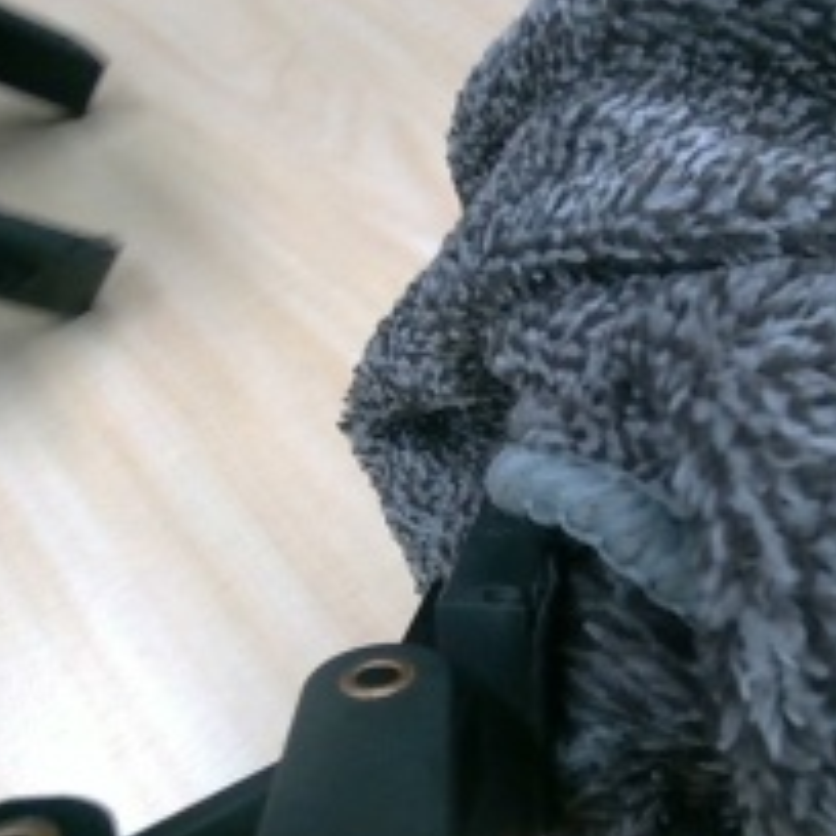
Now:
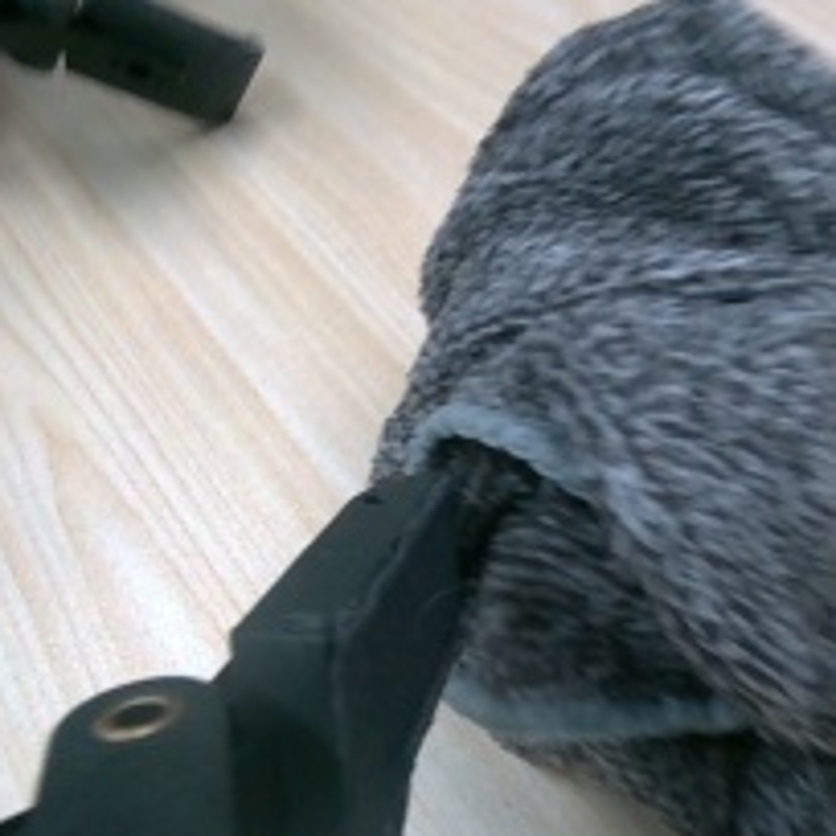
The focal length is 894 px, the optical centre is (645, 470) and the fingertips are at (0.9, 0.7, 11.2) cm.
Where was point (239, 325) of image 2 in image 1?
[71, 539]
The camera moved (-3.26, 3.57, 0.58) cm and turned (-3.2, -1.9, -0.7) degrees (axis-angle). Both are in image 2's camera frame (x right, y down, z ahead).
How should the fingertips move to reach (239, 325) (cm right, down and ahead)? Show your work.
In image 1: (71, 539)
Lens distortion: small
Corrected for the turn = (71, 539) rotated by (3.2, 1.9, 0.7) degrees = (113, 481)
Disparity in y = 481 - 325 = 156 px
Pixels from centre = 481 - 470 = 11 px
Depth = (focal length * move down - pixels from centre * move ahead) / disparity = (894 * 3.57 - 11 * 0.58) / 156 = (3191.58 - 6.38) / 156 = 3185.2 / 156 = 20.4 cm
Right of the camera = (x - centre x) * depth / focal length = (239 - 645) * 20.4 / 894 = -9.3 cm
Down from the camera = (y - centre y) * depth / focal length = (325 - 470) * 20.4 / 894 = -3.3 cm
Offset = (right, down, depth) - fingertips = (-9.3, -3.3, 20.4) - (0.9, 0.7, 11.2) = (-10.2, -4.0, 9.2) cm
Between the fingers? no
